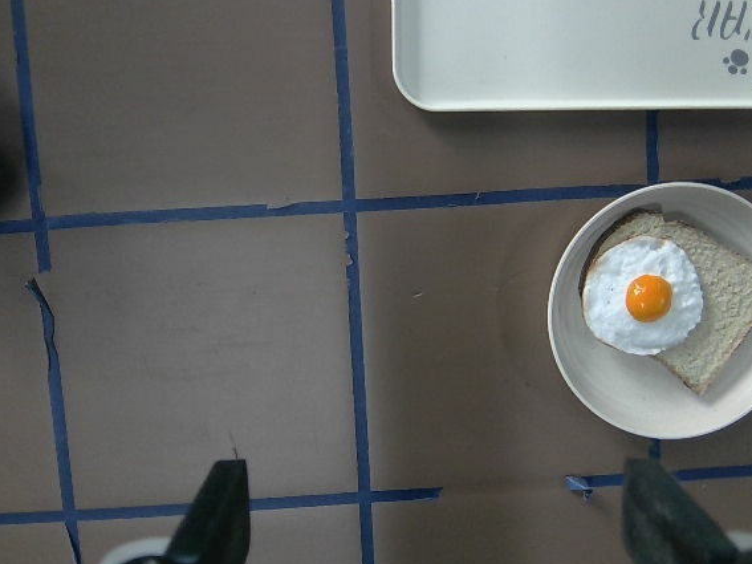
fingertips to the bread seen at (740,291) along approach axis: 31.6 centimeters
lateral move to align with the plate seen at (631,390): Right by 18.5 centimeters
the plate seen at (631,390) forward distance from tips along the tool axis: 32.7 centimeters
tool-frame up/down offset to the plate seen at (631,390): Down by 8.9 centimeters
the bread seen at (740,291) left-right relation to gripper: Right
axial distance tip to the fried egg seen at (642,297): 29.9 centimeters
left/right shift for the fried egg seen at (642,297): Right by 17.8 centimeters
